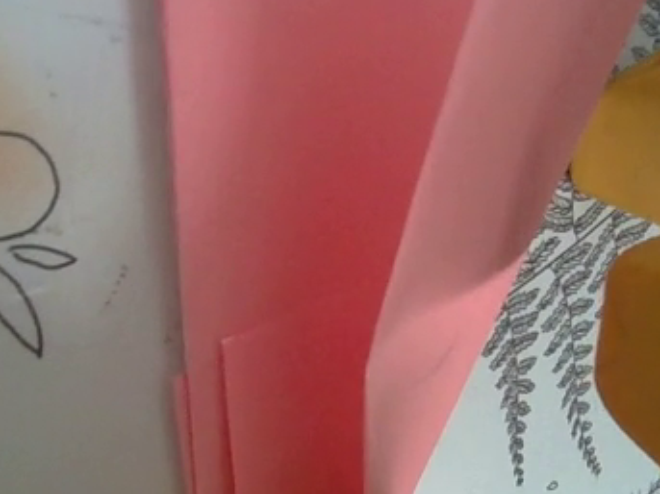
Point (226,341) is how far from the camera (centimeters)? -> Roughly 7.8 cm from the viewpoint.
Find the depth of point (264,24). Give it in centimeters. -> It's about 7.7 cm away.
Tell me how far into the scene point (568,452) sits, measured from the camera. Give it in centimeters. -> 13.2 cm, roughly.
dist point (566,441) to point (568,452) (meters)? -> Close to 0.003 m.
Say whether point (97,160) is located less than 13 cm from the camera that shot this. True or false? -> true
